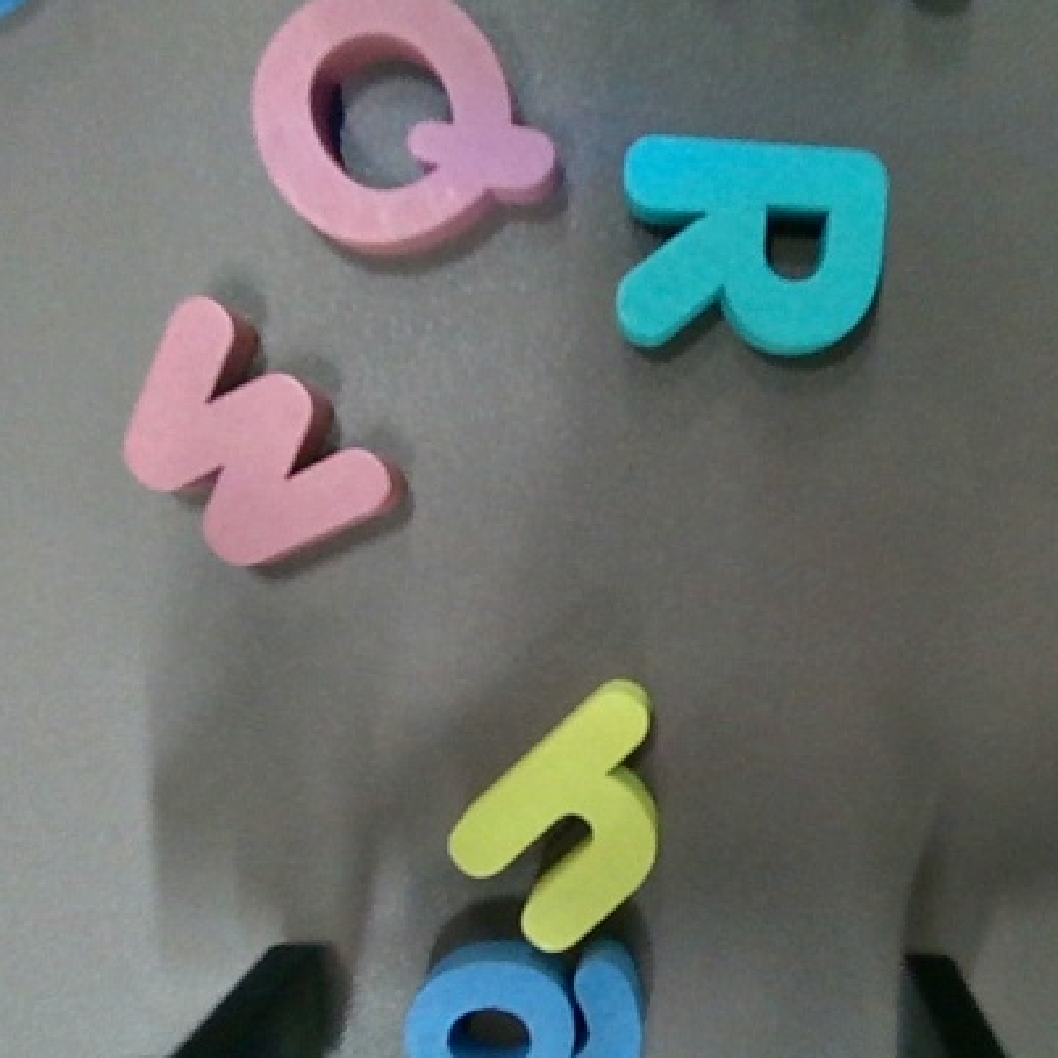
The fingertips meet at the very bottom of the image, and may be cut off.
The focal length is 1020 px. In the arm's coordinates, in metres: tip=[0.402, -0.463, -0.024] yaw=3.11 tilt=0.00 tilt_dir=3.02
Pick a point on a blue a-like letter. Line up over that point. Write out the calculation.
Blue a-like letter: pixel (527, 1027)
Where the gripper would land: (612, 1007)
Offset right in the picture ~ -0.011 m
Offset up in the picture ~ 0.005 m
Picture right, in the arm's axes = (cos(yaw), sin(yaw)) = (cos(3.11), sin(3.11)) = (-1.000, 0.032)
Picture up, in the arm's axes = (-sin(yaw), cos(yaw)) = (-0.032, -1.000)
Move = offset right * picture right + offset up * picture up = -0.011 * (-1.000, 0.032) + 0.005 * (-0.032, -1.000) = (0.011, -0.005) m
Target = tip + move = (0.402, -0.463) + (0.011, -0.005) = (0.413, -0.468) m
Length of the move = sqrt(0.011**2 + (-0.005)**2) = 0.012 m
Lined up to begin with (within 0.02 m)? 0.012 < 0.02, so yes
